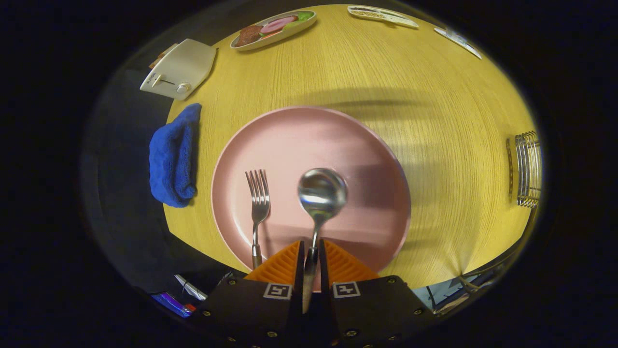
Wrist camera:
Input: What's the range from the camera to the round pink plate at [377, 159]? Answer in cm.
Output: around 11.9 centimeters
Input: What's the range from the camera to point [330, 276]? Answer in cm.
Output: around 7.9 centimeters
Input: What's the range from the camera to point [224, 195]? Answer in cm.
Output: around 16.6 centimeters
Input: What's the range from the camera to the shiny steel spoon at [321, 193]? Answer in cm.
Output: around 13.8 centimeters
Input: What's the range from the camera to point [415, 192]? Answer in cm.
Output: around 12.5 centimeters
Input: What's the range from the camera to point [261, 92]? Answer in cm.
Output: around 17.0 centimeters
